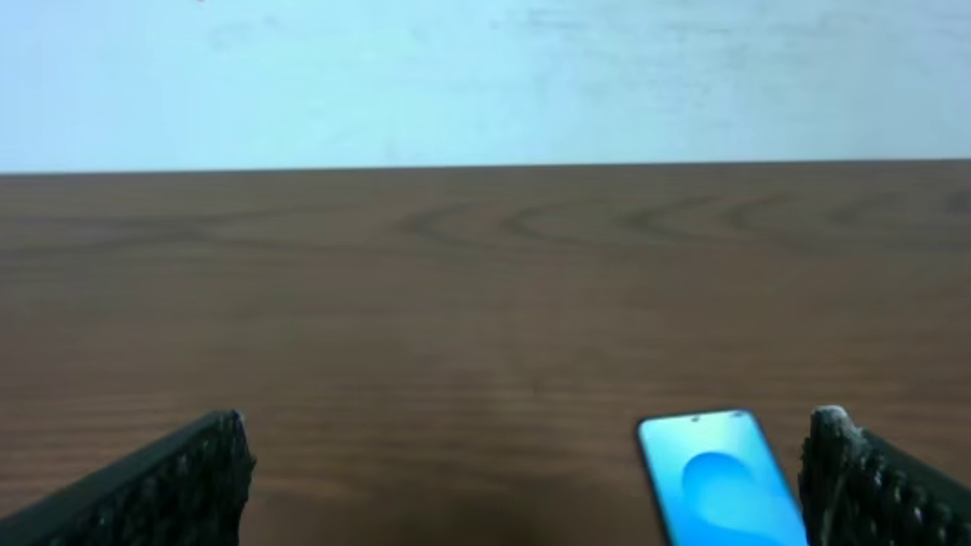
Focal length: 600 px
| wrist-cam TCP alignment to the phone (cm) | right 10 / down 19 |
| end effector approach distance the phone (cm) | 15 |
